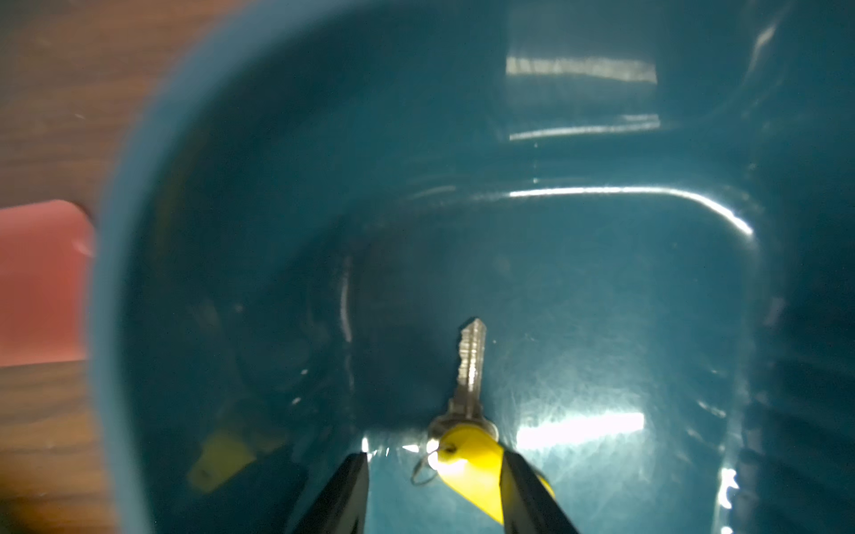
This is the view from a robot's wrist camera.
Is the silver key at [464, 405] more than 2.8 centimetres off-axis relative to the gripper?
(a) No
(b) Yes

(a)

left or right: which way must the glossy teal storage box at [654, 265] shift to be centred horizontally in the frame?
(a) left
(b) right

(a)

